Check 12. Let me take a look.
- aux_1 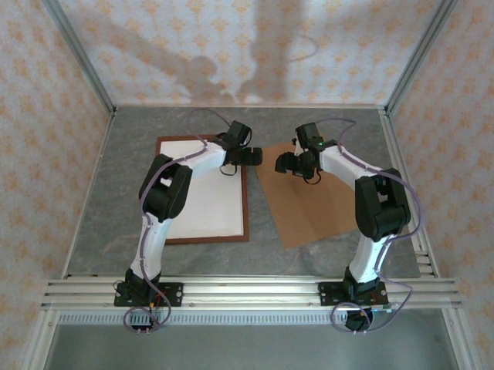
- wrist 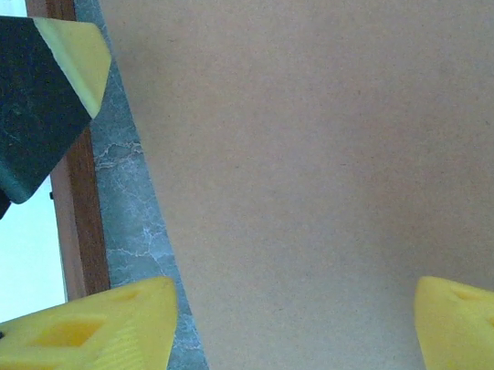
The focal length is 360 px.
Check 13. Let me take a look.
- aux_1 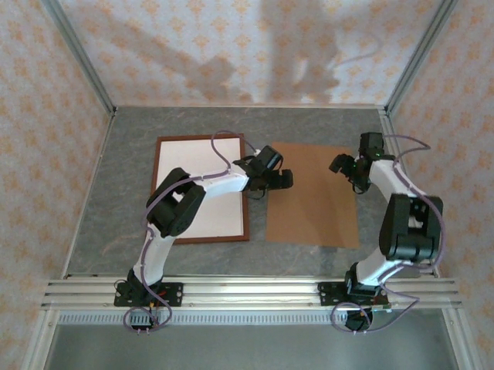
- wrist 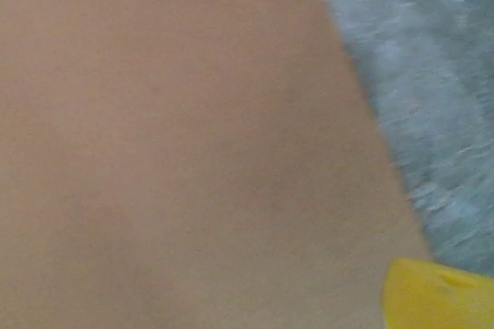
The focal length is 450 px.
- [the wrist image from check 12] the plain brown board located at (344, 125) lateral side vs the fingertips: right
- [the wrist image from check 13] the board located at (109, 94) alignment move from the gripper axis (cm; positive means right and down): -2.8, -0.6
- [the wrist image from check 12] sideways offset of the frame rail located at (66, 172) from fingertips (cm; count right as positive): -12.0
